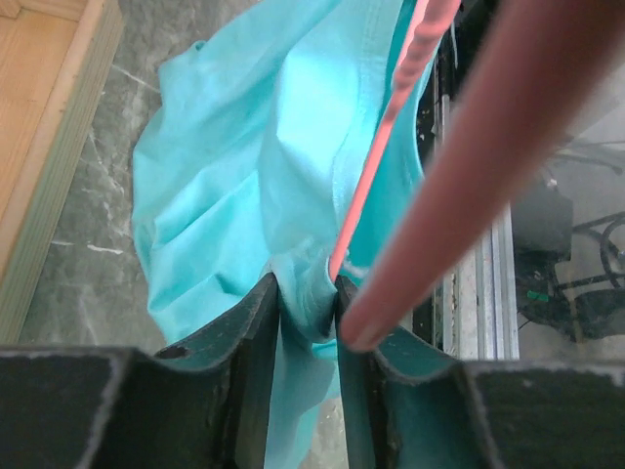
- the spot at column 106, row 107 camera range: 0.39 m.
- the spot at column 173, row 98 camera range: 0.36 m.
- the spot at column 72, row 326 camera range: 0.32 m.
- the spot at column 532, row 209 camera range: 0.97 m.
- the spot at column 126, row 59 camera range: 0.41 m.
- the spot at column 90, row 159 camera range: 0.37 m.
